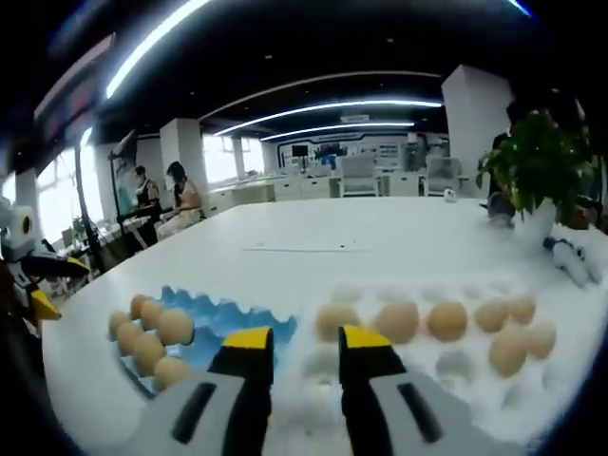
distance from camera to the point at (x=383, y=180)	2395 mm
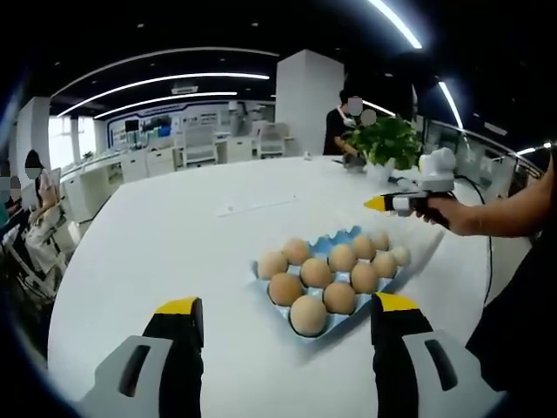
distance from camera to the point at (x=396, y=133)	651 mm
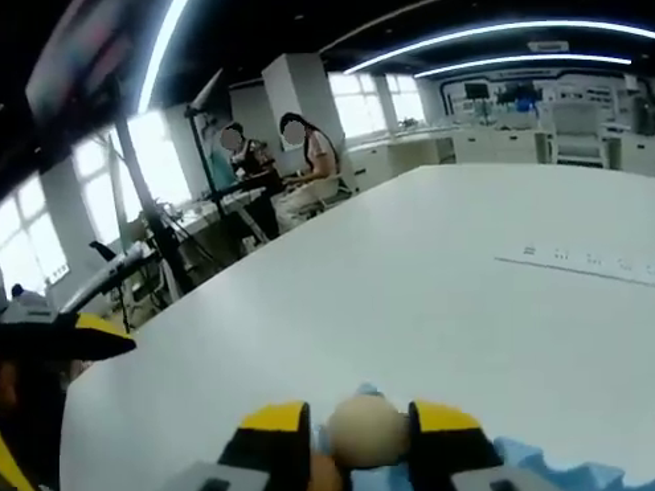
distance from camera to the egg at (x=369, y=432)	101 mm
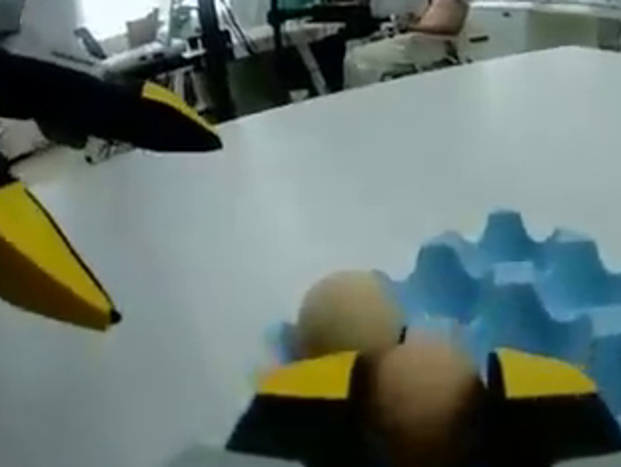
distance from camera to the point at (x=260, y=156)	430 mm
